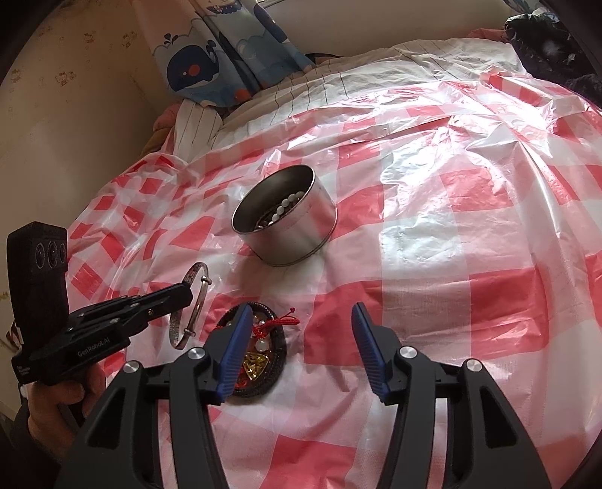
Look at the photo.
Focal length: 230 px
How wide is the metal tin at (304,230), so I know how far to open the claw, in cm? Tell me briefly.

The breadth of the metal tin at (304,230) is about 9cm.

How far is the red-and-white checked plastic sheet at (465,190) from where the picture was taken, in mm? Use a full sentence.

From the lens, the red-and-white checked plastic sheet at (465,190) is about 153mm away.

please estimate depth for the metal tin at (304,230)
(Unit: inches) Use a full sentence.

The metal tin at (304,230) has a depth from the camera of 8in.

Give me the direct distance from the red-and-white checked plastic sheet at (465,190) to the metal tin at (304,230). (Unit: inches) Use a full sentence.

The vector from the red-and-white checked plastic sheet at (465,190) to the metal tin at (304,230) has a length of 6in.

